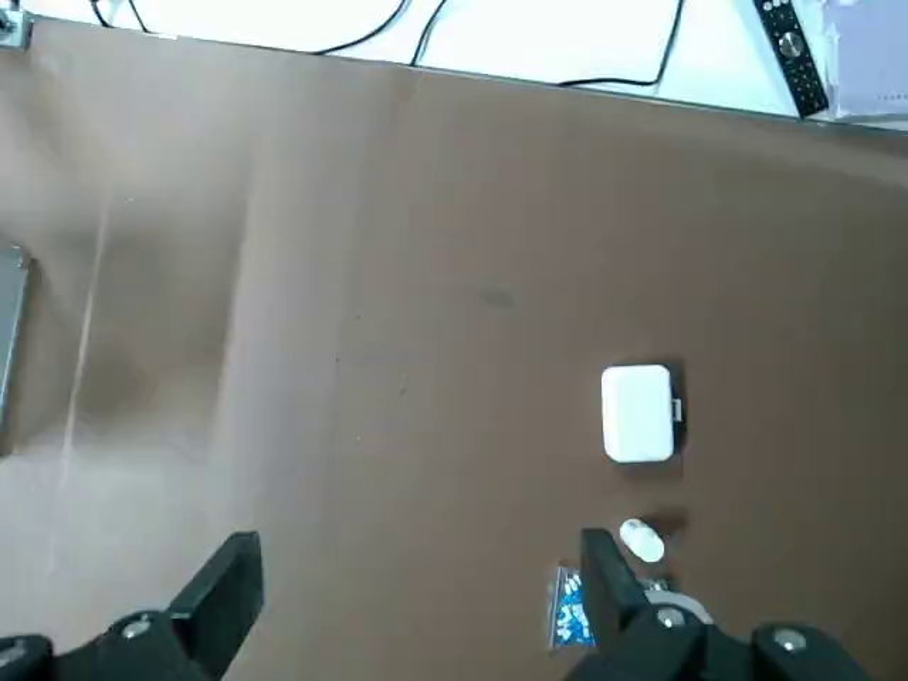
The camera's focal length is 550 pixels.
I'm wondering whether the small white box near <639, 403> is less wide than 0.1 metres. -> yes
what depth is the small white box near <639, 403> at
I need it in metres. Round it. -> about 0.62 metres
